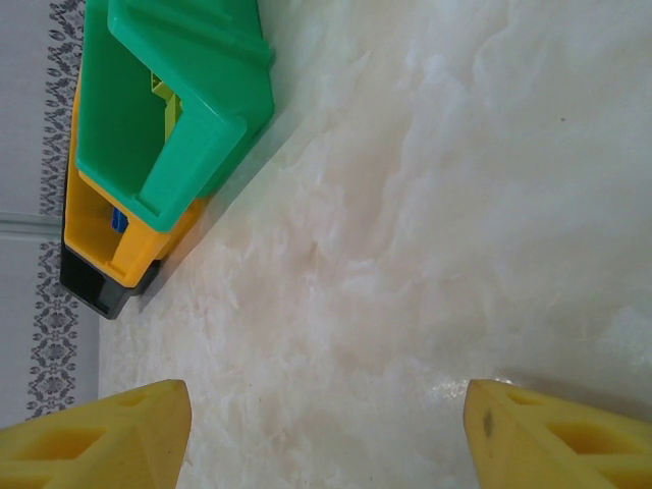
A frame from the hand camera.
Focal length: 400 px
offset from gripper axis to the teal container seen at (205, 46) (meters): left: 0.057, up: 0.077
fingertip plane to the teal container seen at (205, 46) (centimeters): 14.2
